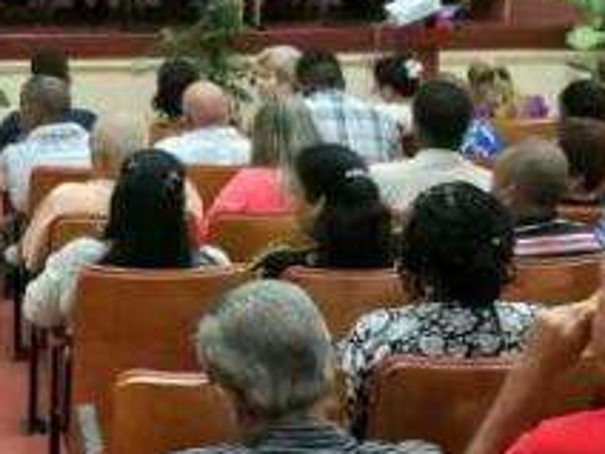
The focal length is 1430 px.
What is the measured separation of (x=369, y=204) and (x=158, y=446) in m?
0.88

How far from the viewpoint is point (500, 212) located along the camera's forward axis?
2537mm

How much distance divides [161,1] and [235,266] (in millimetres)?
5537

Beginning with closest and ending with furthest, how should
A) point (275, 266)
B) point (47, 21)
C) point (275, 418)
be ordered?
point (275, 418)
point (275, 266)
point (47, 21)

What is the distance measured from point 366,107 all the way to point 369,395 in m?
2.55

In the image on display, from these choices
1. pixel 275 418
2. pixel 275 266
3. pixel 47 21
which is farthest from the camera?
pixel 47 21

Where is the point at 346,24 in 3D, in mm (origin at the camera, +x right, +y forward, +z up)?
(254, 8244, 1171)

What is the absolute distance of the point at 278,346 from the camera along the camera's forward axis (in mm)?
1940

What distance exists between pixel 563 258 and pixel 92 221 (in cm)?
117

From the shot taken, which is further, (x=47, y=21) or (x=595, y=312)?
(x=47, y=21)

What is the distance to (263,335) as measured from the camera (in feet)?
6.40

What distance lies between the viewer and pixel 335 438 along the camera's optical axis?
1.95 m

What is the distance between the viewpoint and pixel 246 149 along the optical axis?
453cm

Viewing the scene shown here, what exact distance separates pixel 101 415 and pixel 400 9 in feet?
15.6

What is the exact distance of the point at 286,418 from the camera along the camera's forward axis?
196 centimetres

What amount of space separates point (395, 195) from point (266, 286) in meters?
1.84

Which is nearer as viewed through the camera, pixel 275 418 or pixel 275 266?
pixel 275 418

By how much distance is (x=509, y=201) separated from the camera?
3204 millimetres

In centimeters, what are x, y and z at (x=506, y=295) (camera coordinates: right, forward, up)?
(43, 311, -14)

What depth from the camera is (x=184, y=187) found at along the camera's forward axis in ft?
10.3

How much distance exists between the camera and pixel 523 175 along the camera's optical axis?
3.16m

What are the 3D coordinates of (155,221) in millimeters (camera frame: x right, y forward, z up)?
(-317, 3066, 12)
